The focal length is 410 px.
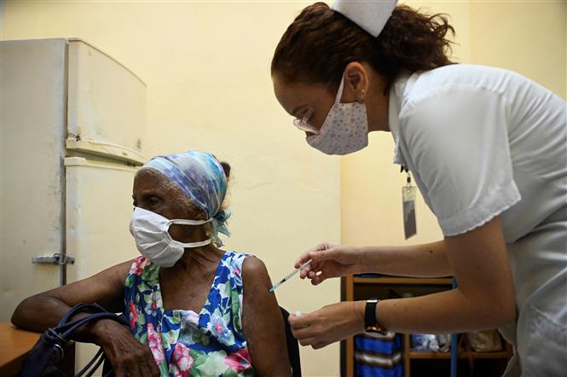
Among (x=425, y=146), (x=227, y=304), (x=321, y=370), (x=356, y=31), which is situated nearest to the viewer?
(x=425, y=146)

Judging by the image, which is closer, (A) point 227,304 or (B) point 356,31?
(B) point 356,31

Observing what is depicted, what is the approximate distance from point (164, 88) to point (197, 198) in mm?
1517

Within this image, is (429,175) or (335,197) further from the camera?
(335,197)

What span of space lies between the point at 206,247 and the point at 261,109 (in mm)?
1388

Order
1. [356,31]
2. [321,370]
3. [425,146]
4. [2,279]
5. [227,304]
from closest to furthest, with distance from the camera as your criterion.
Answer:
[425,146], [356,31], [227,304], [2,279], [321,370]

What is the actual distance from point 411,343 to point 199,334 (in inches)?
65.1

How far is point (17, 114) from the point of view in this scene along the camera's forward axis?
1885mm

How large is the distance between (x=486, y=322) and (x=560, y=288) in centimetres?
16

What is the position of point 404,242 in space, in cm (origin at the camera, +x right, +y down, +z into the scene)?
(81, 36, 270)

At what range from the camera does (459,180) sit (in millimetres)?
636

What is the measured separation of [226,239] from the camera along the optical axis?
253 cm

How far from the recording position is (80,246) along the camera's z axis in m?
1.86

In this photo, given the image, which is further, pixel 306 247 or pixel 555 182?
pixel 306 247

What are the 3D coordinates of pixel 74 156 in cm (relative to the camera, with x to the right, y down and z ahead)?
(-98, -15, 190)

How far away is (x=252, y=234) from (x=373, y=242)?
2.68 ft

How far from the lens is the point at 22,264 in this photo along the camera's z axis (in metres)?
1.86

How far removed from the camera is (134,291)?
4.39 ft

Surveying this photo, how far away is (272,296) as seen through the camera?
1.27 metres

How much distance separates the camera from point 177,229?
132cm

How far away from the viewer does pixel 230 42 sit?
2621 millimetres

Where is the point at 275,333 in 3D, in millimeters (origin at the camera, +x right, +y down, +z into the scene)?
(-23, 434, 1219)

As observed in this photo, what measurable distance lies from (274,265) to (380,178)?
3.05ft
